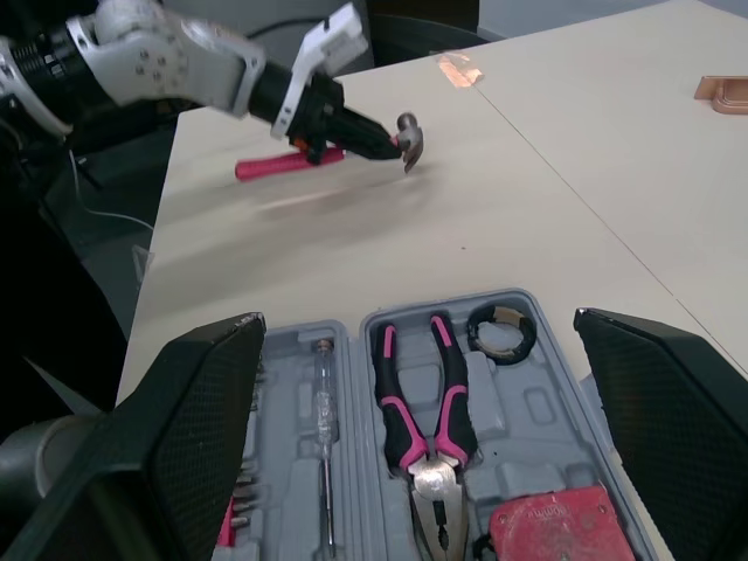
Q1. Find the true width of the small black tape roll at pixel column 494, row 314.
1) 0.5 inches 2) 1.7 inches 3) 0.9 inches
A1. 2) 1.7 inches

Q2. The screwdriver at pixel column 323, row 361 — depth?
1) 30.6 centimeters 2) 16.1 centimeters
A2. 1) 30.6 centimeters

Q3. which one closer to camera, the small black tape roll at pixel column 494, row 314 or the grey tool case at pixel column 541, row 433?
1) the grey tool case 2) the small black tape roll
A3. 1) the grey tool case

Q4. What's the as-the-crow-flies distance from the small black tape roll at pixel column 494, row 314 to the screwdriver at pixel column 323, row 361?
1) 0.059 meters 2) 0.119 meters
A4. 2) 0.119 meters

